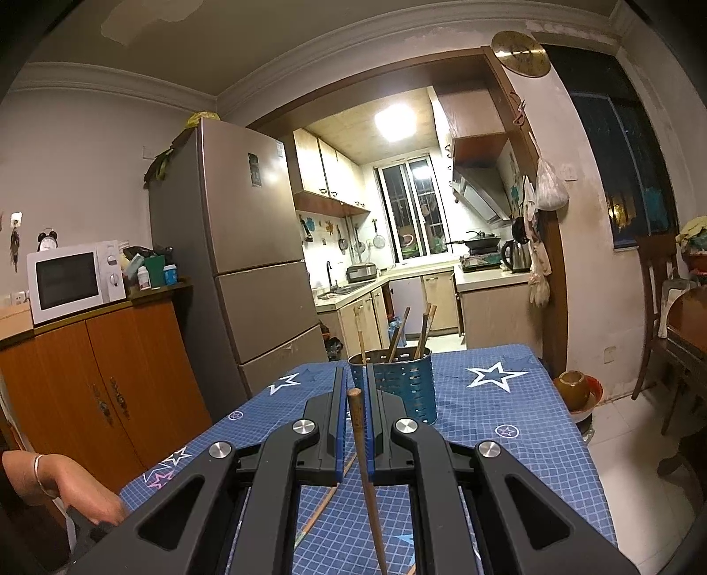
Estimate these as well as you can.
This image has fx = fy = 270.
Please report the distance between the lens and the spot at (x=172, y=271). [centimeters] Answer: That's 91.3cm.
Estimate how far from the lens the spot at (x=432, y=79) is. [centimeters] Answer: Somewhere near 118.9cm.
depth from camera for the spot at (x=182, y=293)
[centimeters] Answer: About 106.2cm from the camera.
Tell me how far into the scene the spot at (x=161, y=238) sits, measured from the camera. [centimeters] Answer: Roughly 109.5cm.
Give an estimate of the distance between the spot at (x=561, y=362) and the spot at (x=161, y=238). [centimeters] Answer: Roughly 219.1cm.
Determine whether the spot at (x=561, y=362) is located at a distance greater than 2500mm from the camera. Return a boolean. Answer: False
